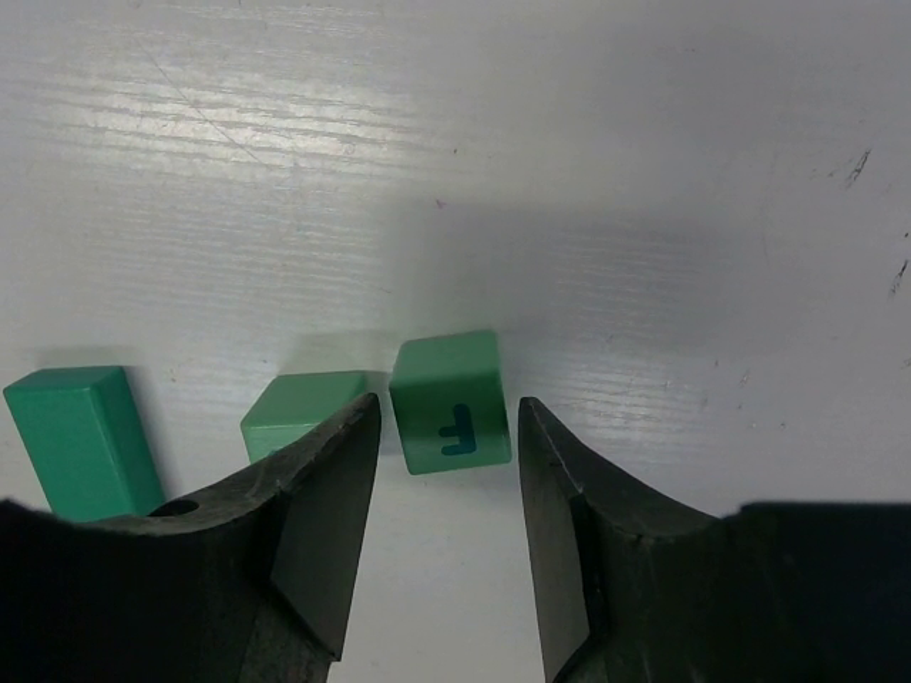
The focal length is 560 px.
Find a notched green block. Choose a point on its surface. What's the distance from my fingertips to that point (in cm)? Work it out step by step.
Where the fingertips would meet: at (446, 409), depth ≈ 14.9 cm
Notched green block: at (447, 384), depth ≈ 14.8 cm
Ahead = object depth − fingertip depth = 14.8 − 14.9 = -0.1 cm
Right of the fingertips ≈ 0.0 cm
Down from the fingertips ≈ -0.7 cm
Distance = √(ahead² + right² + down²) = √((-0.1)² + 0.0² + (-0.7)²) = 0.7 cm
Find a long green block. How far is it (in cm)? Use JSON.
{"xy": [74, 413], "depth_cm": 16.8}
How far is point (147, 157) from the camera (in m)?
0.15
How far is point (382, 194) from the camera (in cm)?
15.7
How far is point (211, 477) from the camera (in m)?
0.19
